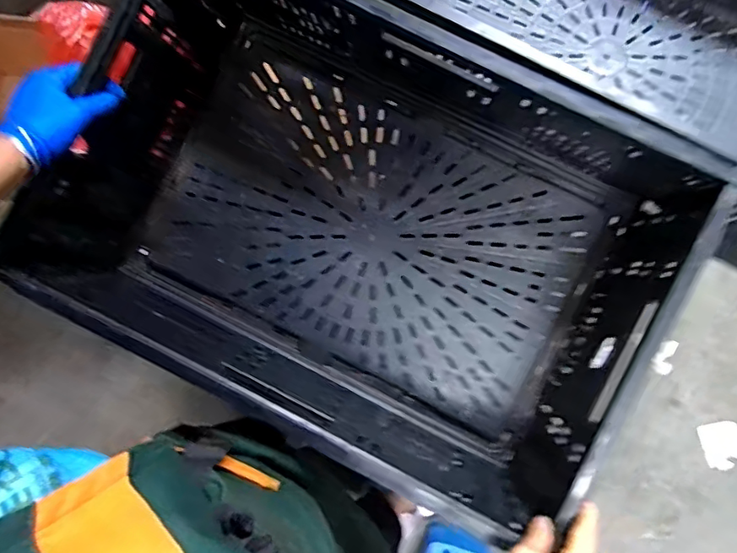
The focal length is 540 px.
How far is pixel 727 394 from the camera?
4.048ft

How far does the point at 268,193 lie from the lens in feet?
2.331

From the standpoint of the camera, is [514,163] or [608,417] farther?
[514,163]

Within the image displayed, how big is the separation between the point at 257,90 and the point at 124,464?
0.550m

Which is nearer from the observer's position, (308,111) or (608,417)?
(608,417)

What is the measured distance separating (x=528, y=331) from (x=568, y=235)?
5.32 inches

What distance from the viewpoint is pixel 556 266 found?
68.4 cm

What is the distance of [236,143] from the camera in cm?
71.8

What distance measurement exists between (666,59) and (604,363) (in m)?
0.486

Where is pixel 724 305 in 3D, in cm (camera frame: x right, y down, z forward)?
(84.3, 6.5, 122.8)

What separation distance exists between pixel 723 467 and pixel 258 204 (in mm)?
1211

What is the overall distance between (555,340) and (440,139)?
30.1 centimetres

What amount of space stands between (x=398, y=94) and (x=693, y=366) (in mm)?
1021

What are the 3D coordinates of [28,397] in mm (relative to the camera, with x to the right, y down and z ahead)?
(-769, 269, 1273)

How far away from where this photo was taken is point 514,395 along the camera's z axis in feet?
2.287

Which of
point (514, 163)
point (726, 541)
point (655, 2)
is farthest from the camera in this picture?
point (726, 541)

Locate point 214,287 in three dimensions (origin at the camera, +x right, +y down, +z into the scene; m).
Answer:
(-0.204, 0.012, 0.731)

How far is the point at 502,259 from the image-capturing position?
69.1cm

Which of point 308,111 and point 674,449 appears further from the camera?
point 674,449

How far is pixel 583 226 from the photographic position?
26.63 inches

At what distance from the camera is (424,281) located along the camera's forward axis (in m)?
0.703

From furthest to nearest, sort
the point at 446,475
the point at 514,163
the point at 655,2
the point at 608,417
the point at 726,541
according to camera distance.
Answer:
the point at 726,541
the point at 655,2
the point at 514,163
the point at 446,475
the point at 608,417

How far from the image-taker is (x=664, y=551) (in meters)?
1.207
